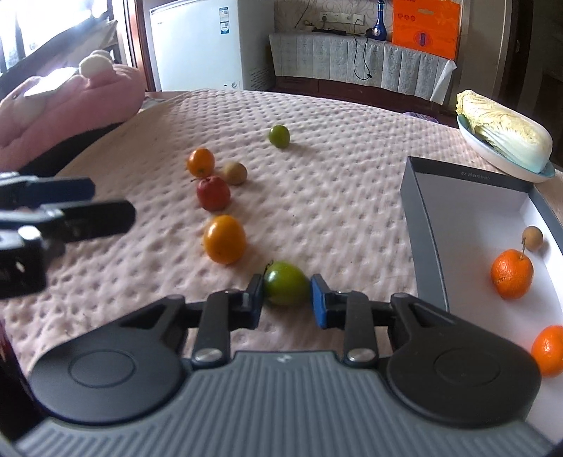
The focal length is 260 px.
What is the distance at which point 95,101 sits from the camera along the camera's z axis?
0.313 metres

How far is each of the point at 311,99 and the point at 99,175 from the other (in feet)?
1.264

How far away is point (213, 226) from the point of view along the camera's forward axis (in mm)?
182

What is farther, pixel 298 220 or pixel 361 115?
pixel 361 115

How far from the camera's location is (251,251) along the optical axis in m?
0.199

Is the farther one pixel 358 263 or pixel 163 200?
pixel 163 200

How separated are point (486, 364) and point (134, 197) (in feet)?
1.004

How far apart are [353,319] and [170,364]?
5.4 cm

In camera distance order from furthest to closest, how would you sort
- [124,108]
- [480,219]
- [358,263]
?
[124,108] > [480,219] > [358,263]

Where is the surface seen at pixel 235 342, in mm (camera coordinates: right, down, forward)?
(-31, 78, 145)

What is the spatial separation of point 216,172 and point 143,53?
2.230 m

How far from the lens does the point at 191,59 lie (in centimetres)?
156.4

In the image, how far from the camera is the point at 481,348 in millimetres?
47

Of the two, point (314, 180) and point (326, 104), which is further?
point (326, 104)

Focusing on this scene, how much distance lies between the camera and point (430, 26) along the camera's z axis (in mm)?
1031

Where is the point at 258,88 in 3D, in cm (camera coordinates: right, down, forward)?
(-19.9, -95.0, 176.9)

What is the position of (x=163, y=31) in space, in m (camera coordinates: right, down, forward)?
(-0.923, -1.392, 1.443)

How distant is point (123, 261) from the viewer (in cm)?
18.9

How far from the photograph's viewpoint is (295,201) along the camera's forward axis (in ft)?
0.788

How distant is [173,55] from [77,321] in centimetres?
205.6

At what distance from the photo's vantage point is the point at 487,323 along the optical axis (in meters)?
0.133

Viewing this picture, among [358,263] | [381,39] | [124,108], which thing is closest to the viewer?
[358,263]

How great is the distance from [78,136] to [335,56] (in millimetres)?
1574
